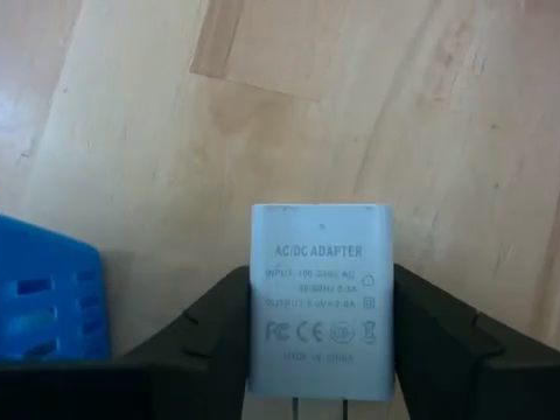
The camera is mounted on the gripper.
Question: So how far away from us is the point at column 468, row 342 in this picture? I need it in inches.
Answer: 2.5 in

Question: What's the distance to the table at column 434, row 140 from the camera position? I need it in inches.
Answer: 4.3 in

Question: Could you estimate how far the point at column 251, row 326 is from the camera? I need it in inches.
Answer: 3.5 in

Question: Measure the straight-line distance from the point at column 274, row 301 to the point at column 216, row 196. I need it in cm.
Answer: 4.0 cm

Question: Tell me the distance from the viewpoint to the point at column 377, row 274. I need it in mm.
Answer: 89 mm

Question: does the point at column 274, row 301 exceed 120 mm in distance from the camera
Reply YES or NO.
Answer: NO

